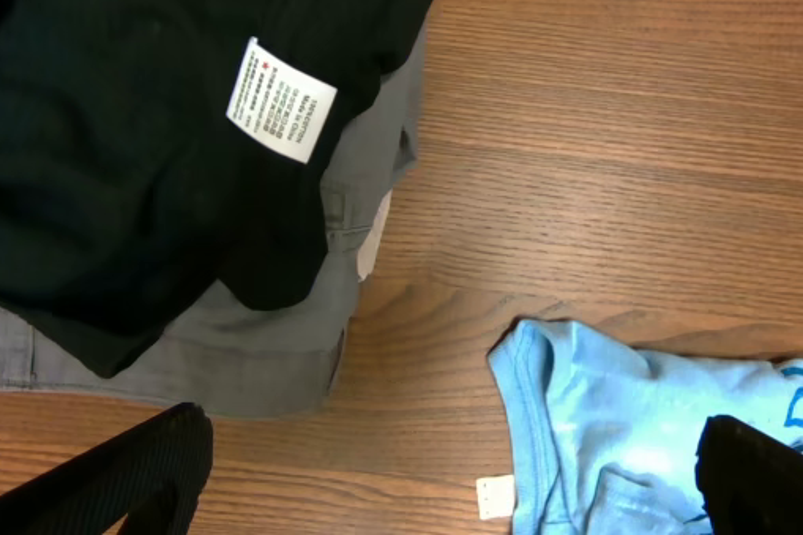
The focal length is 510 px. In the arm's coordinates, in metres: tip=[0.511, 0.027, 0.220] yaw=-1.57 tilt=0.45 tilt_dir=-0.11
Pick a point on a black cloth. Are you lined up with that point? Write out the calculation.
Black cloth: at (125, 202)
Spot straight below the gripper: (435, 302)
Gap right in the picture ≈ -0.106 m
Gap up in the picture ≈ 0.048 m
Picture right, in the arm's axes = (cos(yaw), sin(yaw)) = (cos(-1.57), sin(-1.57)) = (0.001, -1.000)
Picture up, in the arm's axes = (-sin(yaw), cos(yaw)) = (1.000, 0.001)
Move = gap right × picture right + gap up × picture up = -0.106 × (0.001, -1.000) + 0.048 × (1.000, 0.001) = (0.048, 0.106) m
New position = tip + move = (0.511, 0.027) + (0.048, 0.106) = (0.559, 0.133) m
Distance to move = √(0.048² + 0.106²) = 0.116 m
Lined up (within 0.02 m)? 0.116 ≥ 0.02, so no
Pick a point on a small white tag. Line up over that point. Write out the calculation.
Small white tag: at (283, 100)
Spot straight below the gripper: (435, 302)
Gap right in the picture ≈ -0.049 m
Gap up in the picture ≈ 0.078 m
Picture right, in the arm's axes = (cos(yaw), sin(yaw)) = (cos(-1.57), sin(-1.57)) = (0.001, -1.000)
Picture up, in the arm's axes = (-sin(yaw), cos(yaw)) = (1.000, 0.001)
Move = gap right × picture right + gap up × picture up = -0.049 × (0.001, -1.000) + 0.078 × (1.000, 0.001) = (0.078, 0.049) m
New position = tip + move = (0.511, 0.027) + (0.078, 0.049) = (0.589, 0.076) m
Distance to move = √(0.078² + 0.049²) = 0.092 m
Already lined up (within 0.02 m)? 0.092 ≥ 0.02, so no
